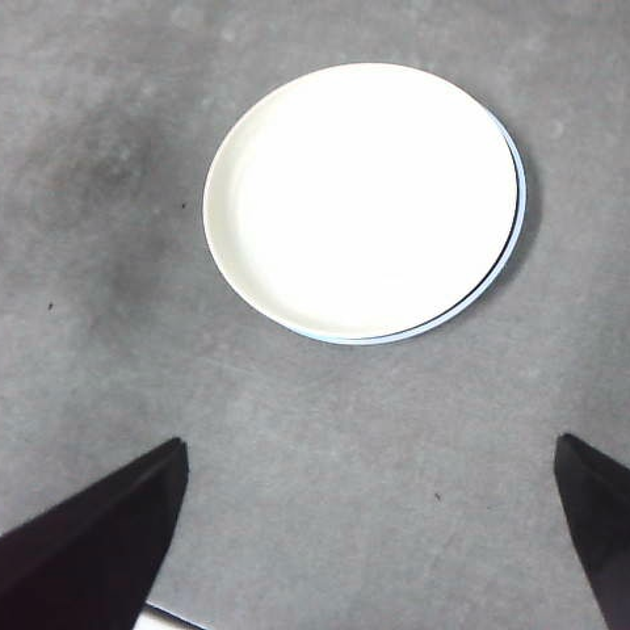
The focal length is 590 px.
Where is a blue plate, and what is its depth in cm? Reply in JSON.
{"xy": [517, 223], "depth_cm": 36.4}
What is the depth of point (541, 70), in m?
0.433
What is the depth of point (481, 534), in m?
0.324
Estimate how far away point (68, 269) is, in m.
0.450
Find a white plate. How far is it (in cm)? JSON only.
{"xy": [361, 197], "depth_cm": 41.7}
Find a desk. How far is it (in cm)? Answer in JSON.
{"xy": [374, 435], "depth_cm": 35.7}
